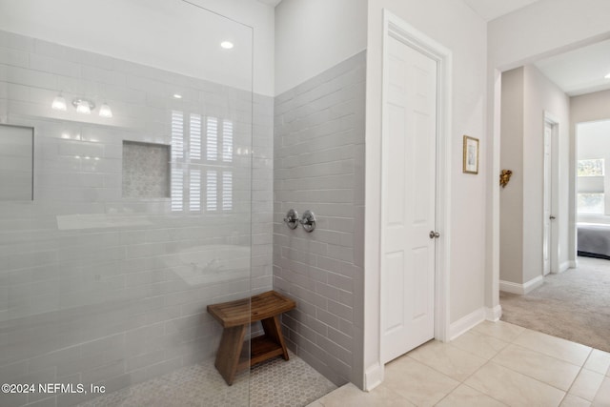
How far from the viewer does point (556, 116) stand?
4.30 metres

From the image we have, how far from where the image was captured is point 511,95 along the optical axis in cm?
361

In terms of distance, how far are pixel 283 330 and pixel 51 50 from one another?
2224mm

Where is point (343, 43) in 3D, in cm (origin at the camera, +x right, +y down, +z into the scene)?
(24, -102, 189)

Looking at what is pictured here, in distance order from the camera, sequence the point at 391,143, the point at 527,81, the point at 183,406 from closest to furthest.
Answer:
the point at 183,406 → the point at 391,143 → the point at 527,81

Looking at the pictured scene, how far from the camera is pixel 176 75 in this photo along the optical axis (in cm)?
156

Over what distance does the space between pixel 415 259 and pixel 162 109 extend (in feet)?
6.28

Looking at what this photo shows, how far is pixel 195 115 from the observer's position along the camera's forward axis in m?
1.59

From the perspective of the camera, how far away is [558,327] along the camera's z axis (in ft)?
8.59

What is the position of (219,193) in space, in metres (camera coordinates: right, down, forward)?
(-0.48, -0.05, 1.68)

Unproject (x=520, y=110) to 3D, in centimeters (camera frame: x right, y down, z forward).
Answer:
(256, -111, 353)

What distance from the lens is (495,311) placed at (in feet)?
9.12

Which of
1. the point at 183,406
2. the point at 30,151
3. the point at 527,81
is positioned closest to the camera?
the point at 30,151

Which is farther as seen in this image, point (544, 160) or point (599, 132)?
point (599, 132)

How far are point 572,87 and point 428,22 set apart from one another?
3.77 m

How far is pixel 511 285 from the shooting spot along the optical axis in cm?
360

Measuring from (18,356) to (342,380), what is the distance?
1.62 metres

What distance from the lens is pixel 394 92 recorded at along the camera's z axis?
2033 mm

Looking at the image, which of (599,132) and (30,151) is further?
(599,132)

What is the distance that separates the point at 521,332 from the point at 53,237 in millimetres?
3313

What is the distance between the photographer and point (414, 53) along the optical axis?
2.16 m

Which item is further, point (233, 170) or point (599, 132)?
point (599, 132)

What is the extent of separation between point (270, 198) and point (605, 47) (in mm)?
3964
